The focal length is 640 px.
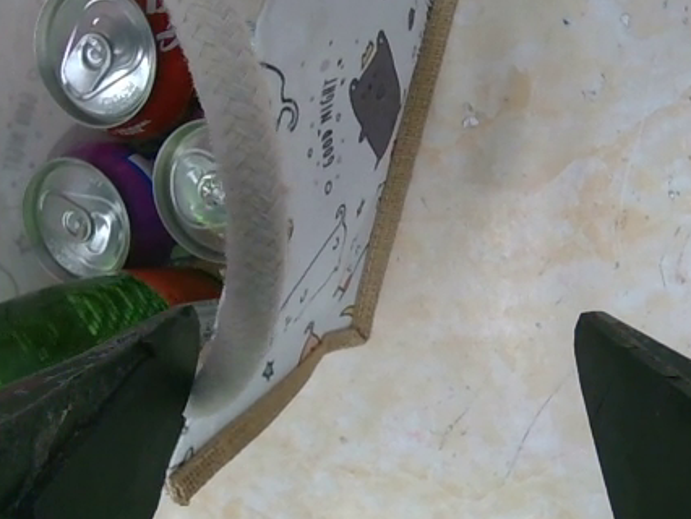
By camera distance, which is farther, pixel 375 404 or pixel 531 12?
pixel 375 404

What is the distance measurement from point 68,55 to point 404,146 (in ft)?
0.51

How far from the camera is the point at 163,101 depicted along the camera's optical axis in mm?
243

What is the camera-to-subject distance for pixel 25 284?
286 mm

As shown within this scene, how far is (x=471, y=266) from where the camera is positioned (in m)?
0.33

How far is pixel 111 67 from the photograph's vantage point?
0.785 ft

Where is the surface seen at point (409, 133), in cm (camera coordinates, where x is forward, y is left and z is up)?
(31.9, -3.3, 6.4)

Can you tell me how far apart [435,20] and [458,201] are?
0.296 feet

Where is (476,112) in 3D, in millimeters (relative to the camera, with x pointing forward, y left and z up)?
(309, -65, 73)

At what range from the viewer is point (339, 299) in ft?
1.04

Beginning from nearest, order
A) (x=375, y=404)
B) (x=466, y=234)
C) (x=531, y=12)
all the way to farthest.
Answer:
(x=531, y=12) < (x=466, y=234) < (x=375, y=404)

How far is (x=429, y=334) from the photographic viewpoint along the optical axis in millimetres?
349

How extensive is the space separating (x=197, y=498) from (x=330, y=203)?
28.1 centimetres

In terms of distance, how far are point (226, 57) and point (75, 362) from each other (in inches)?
2.27

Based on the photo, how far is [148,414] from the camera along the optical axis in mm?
125

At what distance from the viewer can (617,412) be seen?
0.398ft

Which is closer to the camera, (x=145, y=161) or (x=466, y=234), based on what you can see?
(x=145, y=161)

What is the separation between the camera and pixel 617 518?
0.12 m

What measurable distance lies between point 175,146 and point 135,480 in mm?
146

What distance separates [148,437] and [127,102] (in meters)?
0.16

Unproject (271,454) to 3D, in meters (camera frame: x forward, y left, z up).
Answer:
(0.409, 0.046, -0.123)

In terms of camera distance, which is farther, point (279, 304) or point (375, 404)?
point (375, 404)

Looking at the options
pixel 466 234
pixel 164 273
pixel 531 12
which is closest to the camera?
pixel 164 273
